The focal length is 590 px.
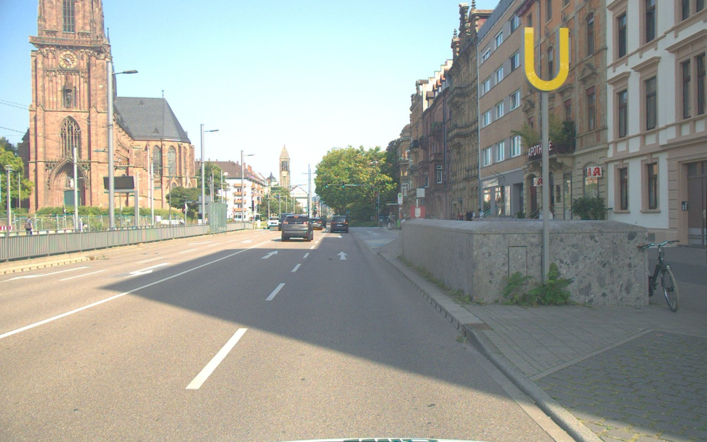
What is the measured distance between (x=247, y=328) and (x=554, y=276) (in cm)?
515

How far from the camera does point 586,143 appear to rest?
31878 mm

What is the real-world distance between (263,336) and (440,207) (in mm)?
69556

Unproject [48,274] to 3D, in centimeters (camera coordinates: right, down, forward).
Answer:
(-924, 163, 1765)

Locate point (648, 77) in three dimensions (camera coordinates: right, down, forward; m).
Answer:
(12.50, -5.78, 25.69)

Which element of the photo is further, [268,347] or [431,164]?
[431,164]

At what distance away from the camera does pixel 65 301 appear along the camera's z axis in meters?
11.0

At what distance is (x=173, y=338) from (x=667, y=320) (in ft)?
23.0

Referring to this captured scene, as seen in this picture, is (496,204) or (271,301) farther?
(496,204)

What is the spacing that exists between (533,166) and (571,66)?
29183mm

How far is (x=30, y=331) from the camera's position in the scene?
26.4ft

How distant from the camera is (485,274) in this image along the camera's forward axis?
1010cm

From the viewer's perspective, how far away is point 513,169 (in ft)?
149

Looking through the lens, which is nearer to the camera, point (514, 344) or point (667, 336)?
point (514, 344)

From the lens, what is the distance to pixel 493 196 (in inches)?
2023

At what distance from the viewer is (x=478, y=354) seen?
681 centimetres

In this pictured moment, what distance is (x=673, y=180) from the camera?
23.6m

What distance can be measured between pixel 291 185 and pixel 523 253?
70.2 m

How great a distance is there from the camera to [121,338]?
763 centimetres

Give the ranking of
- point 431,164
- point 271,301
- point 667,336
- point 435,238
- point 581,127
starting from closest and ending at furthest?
point 667,336 → point 271,301 → point 435,238 → point 581,127 → point 431,164

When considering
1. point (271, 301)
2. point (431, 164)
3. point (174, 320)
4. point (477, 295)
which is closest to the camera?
point (174, 320)

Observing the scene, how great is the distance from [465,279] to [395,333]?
10.7ft

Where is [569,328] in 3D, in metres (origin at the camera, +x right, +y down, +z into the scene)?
(2.78, 1.40, 7.87)
